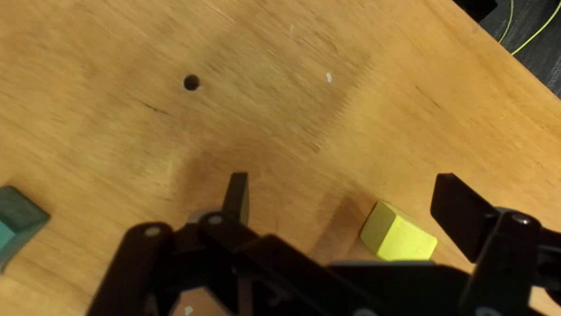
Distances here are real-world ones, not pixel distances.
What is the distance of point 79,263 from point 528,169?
32.8 cm

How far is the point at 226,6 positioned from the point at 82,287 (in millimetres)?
194

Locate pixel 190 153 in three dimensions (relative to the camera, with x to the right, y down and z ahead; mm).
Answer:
(-57, -3, 217)

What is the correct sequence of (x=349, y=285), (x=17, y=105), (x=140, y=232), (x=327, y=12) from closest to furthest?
(x=349, y=285) < (x=140, y=232) < (x=17, y=105) < (x=327, y=12)

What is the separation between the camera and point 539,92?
271 millimetres

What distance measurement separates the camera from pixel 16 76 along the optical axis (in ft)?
0.632

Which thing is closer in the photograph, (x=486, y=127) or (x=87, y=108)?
(x=87, y=108)

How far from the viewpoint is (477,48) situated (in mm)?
260

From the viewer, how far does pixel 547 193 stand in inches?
10.86

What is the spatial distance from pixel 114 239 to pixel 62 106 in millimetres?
83

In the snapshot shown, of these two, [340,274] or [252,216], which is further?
[252,216]

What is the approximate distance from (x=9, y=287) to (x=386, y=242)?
0.224 metres

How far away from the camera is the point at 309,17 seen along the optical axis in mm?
233

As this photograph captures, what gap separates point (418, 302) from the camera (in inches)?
3.26

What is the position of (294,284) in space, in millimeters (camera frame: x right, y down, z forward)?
(3, 29, 80)

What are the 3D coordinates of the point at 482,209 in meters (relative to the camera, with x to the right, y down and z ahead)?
(0.075, 0.019, 0.126)

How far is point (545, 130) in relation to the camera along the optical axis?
27.3 centimetres

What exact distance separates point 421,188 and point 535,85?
127mm

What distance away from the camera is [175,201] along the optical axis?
215 mm

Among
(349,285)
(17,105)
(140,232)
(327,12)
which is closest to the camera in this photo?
(349,285)

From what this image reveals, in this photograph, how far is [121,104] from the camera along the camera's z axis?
207mm

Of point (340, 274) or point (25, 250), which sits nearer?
point (340, 274)
